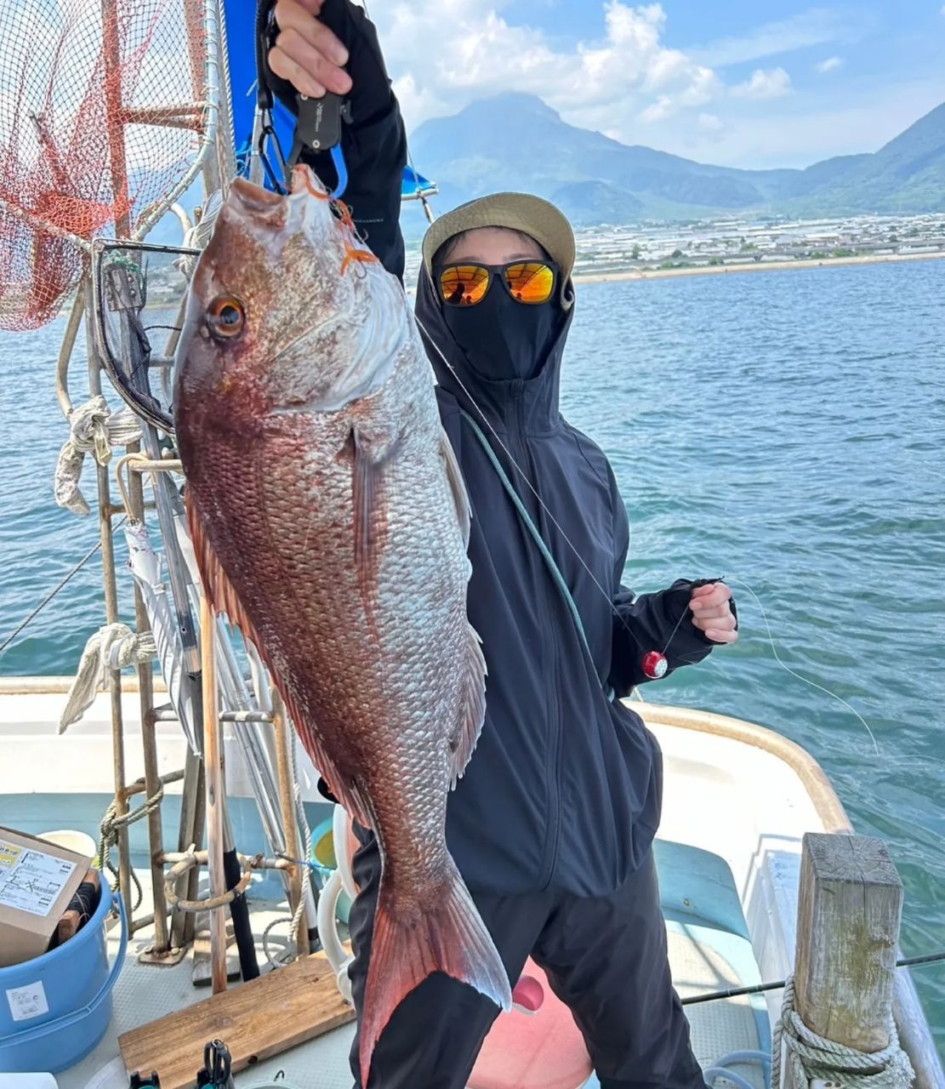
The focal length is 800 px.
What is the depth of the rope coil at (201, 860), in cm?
281.8
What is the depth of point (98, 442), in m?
2.627
